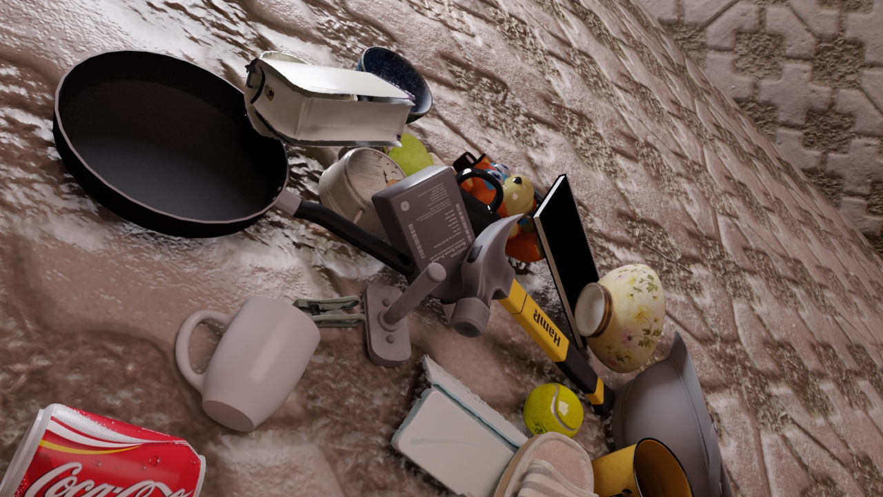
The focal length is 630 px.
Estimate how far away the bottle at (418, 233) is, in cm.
69.9
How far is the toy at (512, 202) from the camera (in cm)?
86.6
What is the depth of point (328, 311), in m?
0.60
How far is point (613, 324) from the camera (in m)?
0.79
